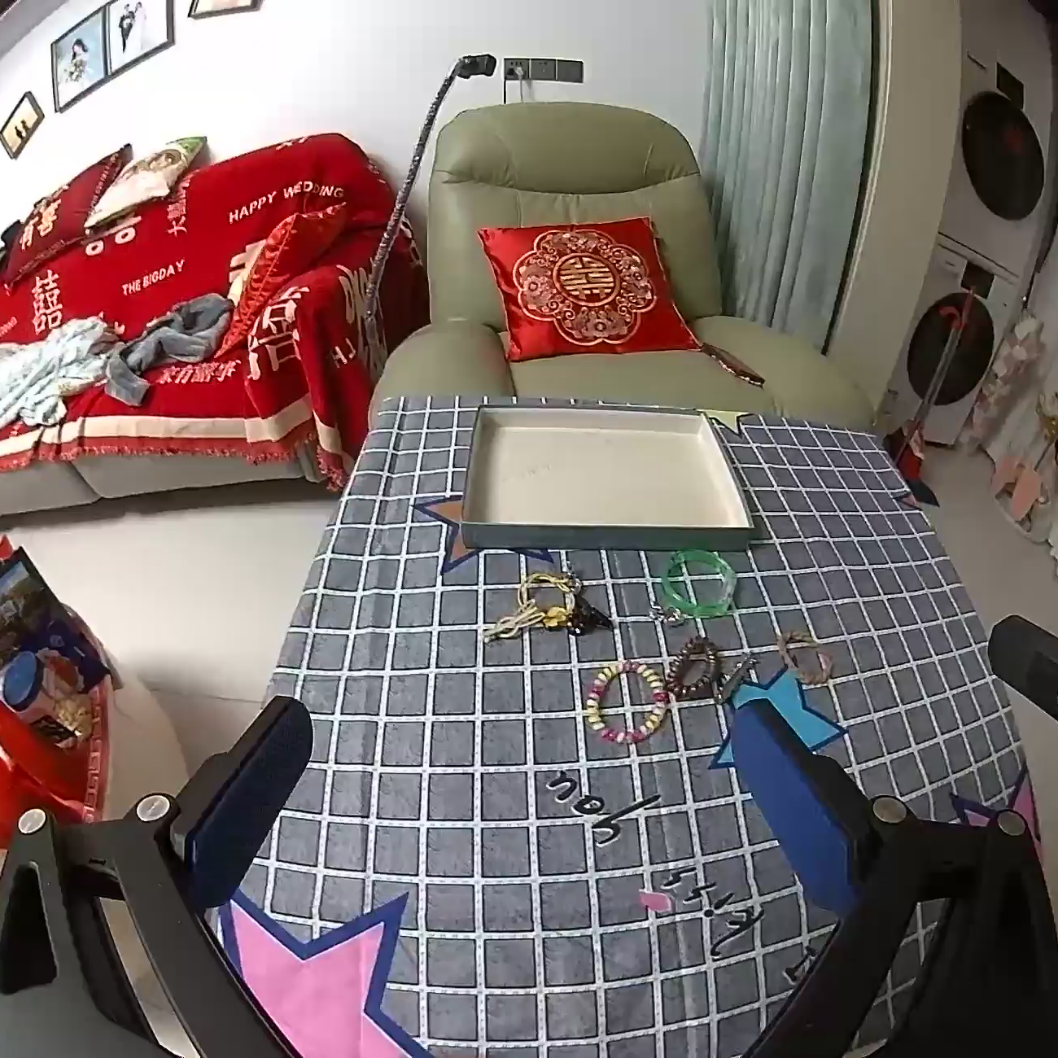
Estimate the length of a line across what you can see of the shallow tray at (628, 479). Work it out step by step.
True size: about 30.3 cm
Opposite edges: (467, 477), (738, 479)
Apparent size = sqrt((738 - 467)^2 + (479 - 477)^2) = 271 px
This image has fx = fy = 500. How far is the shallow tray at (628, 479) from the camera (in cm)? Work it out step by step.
Depth = focal length * true size / apparent size = 500 * 30.3 / 271 = 55.9 cm
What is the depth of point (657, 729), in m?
0.37
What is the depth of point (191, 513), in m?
1.31
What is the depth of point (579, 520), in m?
0.51
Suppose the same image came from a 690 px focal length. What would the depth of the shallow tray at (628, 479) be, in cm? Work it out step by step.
Depth = focal length * true size / apparent size = 690 * 30.3 / 271 = 77.1 cm
